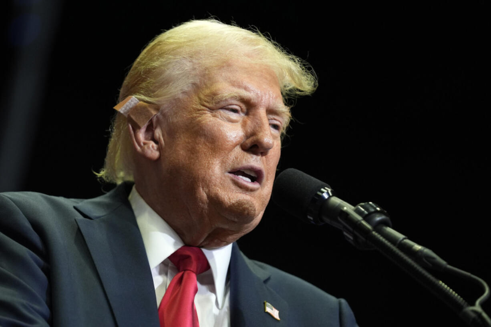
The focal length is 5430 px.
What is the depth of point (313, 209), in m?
5.739
